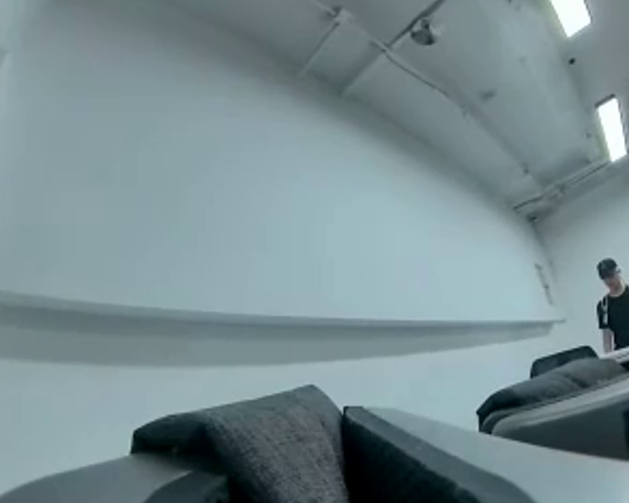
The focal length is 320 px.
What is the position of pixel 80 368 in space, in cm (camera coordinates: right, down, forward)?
(-70.7, 34.9, 83.3)

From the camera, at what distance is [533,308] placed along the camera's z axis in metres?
3.050

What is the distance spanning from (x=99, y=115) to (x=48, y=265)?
2.010 feet

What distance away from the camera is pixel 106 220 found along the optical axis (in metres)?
0.918

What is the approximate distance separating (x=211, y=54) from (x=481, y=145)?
115.51 inches

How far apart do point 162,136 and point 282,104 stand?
32.90 inches

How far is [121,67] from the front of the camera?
46.39 inches

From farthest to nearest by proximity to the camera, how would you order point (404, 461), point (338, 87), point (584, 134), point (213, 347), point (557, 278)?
point (557, 278)
point (584, 134)
point (338, 87)
point (213, 347)
point (404, 461)

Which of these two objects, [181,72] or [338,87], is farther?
[338,87]

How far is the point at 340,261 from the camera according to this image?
4.964ft

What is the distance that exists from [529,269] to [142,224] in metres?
4.077

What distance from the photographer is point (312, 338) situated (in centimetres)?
140.7

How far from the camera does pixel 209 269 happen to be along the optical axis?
3.541ft

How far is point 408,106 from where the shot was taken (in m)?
2.623

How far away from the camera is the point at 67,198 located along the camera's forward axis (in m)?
0.863

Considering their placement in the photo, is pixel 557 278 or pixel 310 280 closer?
pixel 310 280

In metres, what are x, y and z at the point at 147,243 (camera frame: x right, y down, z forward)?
(-0.533, -0.025, 0.975)

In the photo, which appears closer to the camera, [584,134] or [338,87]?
[338,87]

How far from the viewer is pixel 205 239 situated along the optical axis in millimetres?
1118

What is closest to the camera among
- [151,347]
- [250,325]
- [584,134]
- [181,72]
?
[151,347]

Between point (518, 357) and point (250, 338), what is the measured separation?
276.3cm

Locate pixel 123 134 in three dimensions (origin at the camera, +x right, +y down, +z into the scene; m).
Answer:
(-0.705, -0.432, 1.072)

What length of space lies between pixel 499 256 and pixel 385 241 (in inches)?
71.83
